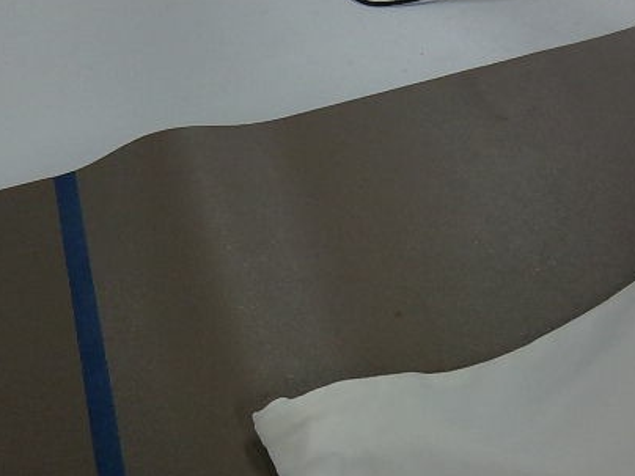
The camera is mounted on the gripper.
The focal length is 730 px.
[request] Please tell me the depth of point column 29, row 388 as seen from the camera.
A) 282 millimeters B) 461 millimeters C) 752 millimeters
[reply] A) 282 millimeters
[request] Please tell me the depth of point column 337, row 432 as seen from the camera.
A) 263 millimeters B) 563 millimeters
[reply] A) 263 millimeters
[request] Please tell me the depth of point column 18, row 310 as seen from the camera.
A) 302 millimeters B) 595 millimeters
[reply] A) 302 millimeters
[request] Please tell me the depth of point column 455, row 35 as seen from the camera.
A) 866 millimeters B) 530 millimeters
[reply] B) 530 millimeters
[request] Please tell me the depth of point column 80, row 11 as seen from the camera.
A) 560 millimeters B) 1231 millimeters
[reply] A) 560 millimeters
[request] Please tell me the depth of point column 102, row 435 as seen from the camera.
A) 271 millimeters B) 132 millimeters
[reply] A) 271 millimeters
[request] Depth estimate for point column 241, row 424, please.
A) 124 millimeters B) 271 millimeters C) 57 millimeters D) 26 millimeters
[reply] B) 271 millimeters
